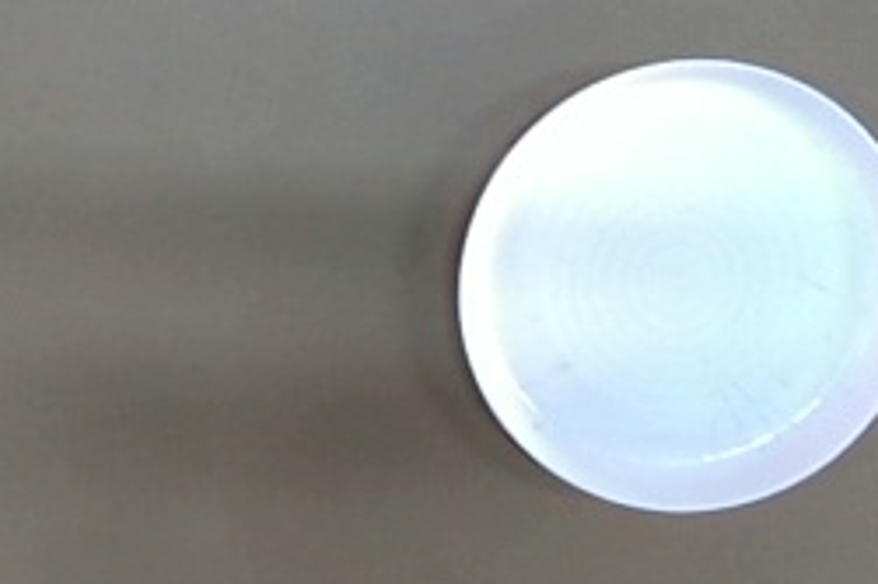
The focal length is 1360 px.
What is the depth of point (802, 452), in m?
0.554
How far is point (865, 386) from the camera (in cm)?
55.0
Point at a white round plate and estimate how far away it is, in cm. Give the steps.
Location: (690, 257)
Opposite edges: (690, 61), (690, 508)
Apparent size = 508 - 61 = 447 px
Physical size ≈ 18.5 cm
Depth = focal length × physical size / apparent size = 1360 × 18.5 / 447 = 56.3 cm
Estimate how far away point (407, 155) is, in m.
0.553
